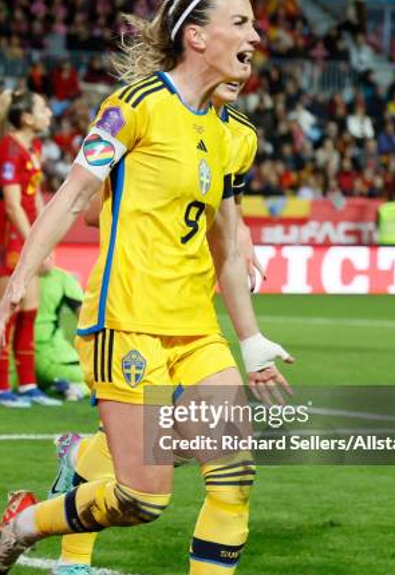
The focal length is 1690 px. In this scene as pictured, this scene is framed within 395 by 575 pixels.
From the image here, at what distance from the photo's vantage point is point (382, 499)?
344 inches

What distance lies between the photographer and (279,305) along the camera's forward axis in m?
23.5

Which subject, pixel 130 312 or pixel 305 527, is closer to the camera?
pixel 130 312

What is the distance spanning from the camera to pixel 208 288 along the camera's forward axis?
5.75 meters

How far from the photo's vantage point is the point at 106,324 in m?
5.59

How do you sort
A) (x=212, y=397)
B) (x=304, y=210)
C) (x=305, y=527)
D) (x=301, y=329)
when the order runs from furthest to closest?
(x=304, y=210)
(x=301, y=329)
(x=305, y=527)
(x=212, y=397)

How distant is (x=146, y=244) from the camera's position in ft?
18.4

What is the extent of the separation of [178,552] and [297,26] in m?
30.8

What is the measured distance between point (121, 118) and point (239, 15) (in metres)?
0.59

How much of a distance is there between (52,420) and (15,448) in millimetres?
1381

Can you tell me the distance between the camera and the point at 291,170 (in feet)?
101

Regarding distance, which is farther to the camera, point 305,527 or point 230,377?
point 305,527

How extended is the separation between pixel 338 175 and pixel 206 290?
25506mm

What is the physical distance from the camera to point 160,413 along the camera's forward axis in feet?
18.1

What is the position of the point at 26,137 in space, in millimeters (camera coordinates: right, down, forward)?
(-1231, -1082, 12126)

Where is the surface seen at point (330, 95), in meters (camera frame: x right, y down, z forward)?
(2.65, -3.84, 33.72)

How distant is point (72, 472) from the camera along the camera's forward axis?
20.6 feet

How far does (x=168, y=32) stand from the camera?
5.85 meters

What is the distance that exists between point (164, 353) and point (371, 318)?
16.1 meters

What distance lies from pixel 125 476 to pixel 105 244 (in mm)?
790

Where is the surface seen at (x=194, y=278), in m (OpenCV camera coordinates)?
(-0.01, -0.03, 5.68)

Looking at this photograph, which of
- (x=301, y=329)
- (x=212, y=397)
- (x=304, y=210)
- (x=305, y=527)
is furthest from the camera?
(x=304, y=210)

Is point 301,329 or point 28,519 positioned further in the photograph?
point 301,329
